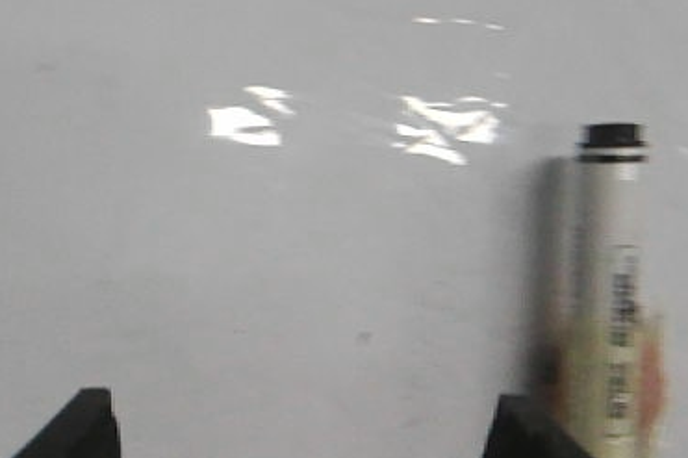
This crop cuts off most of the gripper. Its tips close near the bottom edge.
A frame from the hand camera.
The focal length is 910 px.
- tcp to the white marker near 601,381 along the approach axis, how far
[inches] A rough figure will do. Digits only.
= 4
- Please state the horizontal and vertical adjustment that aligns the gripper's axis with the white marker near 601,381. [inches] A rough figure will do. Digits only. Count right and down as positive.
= +3, +2
